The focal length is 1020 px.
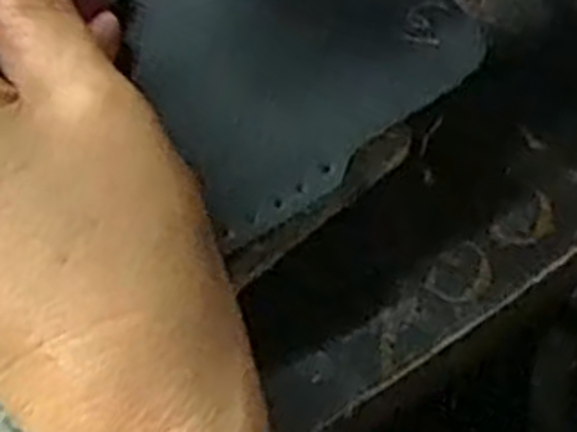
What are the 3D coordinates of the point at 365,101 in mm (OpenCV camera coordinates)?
(20, -29, 264)

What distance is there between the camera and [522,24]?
0.32 m

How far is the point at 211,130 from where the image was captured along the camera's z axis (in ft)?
0.86

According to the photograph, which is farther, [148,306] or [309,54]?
[309,54]

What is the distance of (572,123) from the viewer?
0.995ft

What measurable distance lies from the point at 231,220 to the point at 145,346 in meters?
0.07

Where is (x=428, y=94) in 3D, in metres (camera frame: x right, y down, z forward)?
(0.036, -0.031, 0.264)

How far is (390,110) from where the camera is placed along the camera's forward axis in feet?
0.86

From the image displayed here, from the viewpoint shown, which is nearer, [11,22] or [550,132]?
[11,22]

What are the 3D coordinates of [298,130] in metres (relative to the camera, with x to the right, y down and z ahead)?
(0.003, -0.022, 0.262)

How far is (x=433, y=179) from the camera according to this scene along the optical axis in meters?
0.29

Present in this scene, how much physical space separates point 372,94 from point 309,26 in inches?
0.99

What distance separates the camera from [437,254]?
0.944ft

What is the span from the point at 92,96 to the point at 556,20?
0.17 meters

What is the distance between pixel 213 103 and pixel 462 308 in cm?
8.8

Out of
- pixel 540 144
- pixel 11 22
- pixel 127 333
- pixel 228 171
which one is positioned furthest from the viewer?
pixel 540 144

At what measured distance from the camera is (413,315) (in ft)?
0.92

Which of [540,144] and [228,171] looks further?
[540,144]

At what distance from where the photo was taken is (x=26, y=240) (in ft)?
0.60

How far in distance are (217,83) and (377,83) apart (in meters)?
0.04

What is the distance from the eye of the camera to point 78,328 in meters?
0.19

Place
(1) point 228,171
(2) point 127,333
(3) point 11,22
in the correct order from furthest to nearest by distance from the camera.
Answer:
(1) point 228,171 → (3) point 11,22 → (2) point 127,333
